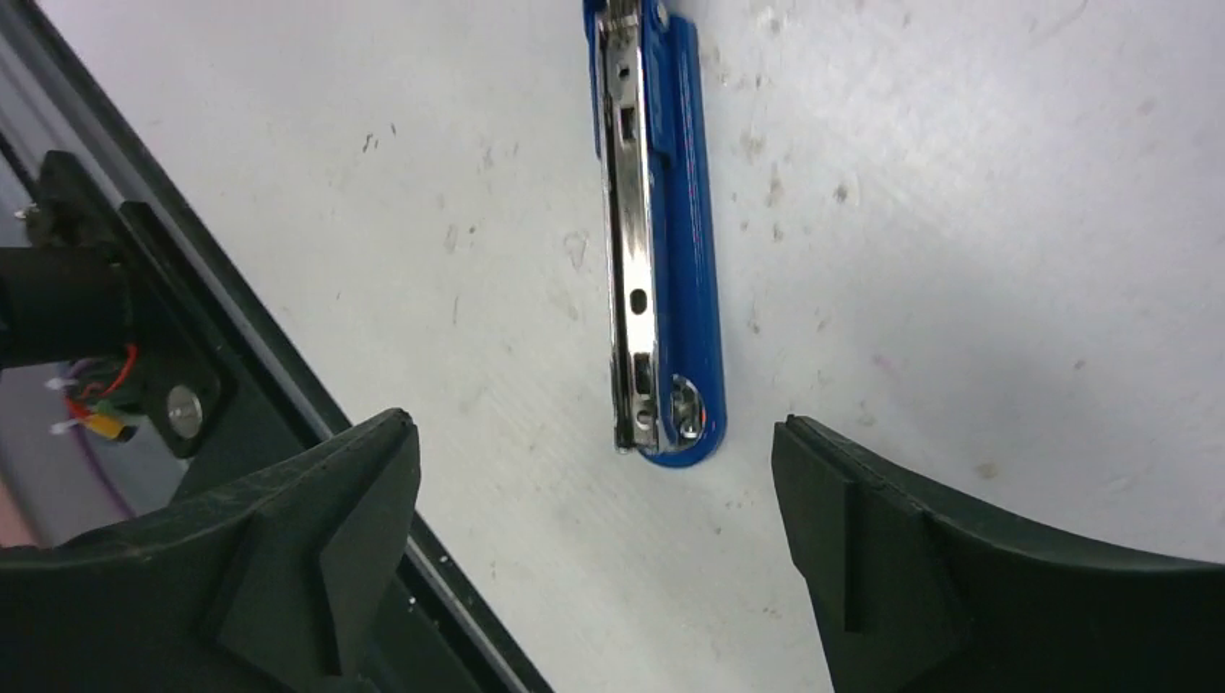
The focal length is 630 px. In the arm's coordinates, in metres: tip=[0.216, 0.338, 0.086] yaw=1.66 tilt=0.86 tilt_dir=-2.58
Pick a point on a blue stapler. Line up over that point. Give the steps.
Blue stapler: pixel (669, 403)
Going straight down, the gripper lands at: (691, 376)
Offset right in the picture ≈ -0.005 m
Offset up in the picture ≈ -0.009 m
Picture right, in the arm's axes = (cos(yaw), sin(yaw)) = (cos(1.66), sin(1.66)) = (-0.089, 0.996)
Picture up, in the arm's axes = (-sin(yaw), cos(yaw)) = (-0.996, -0.089)
Move = offset right × picture right + offset up × picture up = -0.005 × (-0.089, 0.996) + (-0.009) × (-0.996, -0.089) = (0.009, -0.004) m
New position = tip + move = (0.216, 0.338) + (0.009, -0.004) = (0.225, 0.334) m
Distance to move = √(0.009² + (-0.004)²) = 0.010 m
Already lined up (within 0.02 m)? 0.010 < 0.02, so yes
